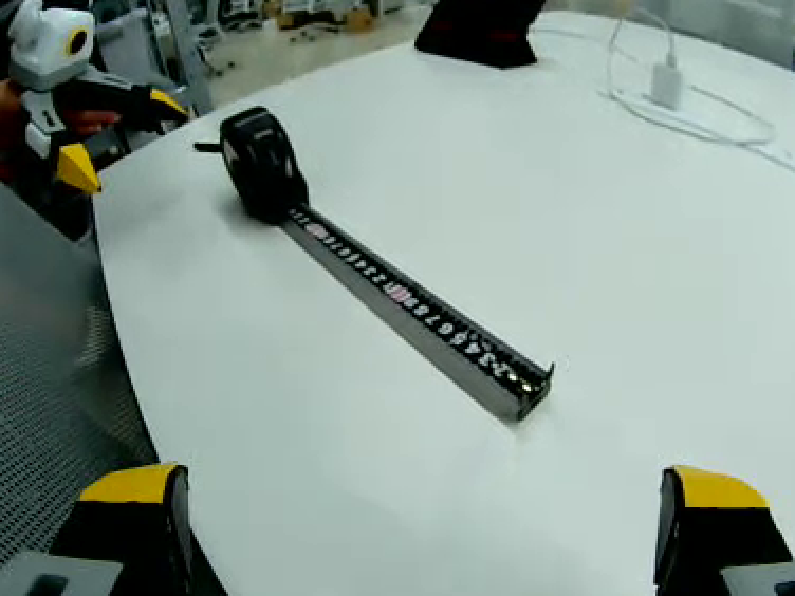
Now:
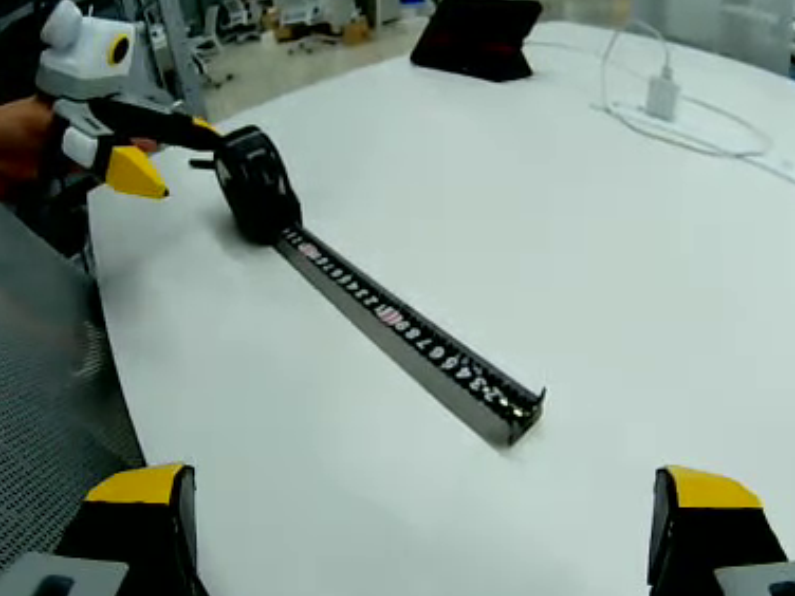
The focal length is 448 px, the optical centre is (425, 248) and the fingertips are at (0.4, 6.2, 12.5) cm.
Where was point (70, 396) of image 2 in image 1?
[75, 378]
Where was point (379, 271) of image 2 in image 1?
[386, 250]
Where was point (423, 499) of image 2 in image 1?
[432, 476]
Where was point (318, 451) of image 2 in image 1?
[325, 428]
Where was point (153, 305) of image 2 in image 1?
[159, 285]
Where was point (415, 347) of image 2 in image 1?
[424, 323]
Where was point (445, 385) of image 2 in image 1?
[454, 361]
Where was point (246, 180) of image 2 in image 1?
[253, 161]
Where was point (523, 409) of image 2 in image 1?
[532, 384]
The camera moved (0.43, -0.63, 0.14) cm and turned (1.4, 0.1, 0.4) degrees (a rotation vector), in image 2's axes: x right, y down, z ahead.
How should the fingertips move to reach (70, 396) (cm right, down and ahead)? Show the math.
Same point in image 1: (75, 378)
Lens distortion: too large to triangulate
Depth by eye ≈ 21.4 cm
Right of the camera ≈ -23.2 cm
Down from the camera ≈ 9.7 cm
Offset = (right, down, depth) − fingertips = (-23.2, 9.7, 21.4) − (0.4, 6.2, 12.5) = (-23.6, 3.5, 8.9) cm
Would the fingertips close on that exact spot? no
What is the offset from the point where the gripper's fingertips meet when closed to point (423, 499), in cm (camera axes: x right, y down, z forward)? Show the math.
Same point in image 1: (432, 476)
Lens distortion: too large to triangulate
Depth by eye ≈ 17.7 cm
Right of the camera ≈ 0.0 cm
Down from the camera ≈ 11.2 cm
Offset = (right, down, depth) − fingertips = (0.0, 11.2, 17.7) − (0.4, 6.2, 12.5) = (-0.4, 5.0, 5.2) cm
Would the fingertips close on that exact spot? no
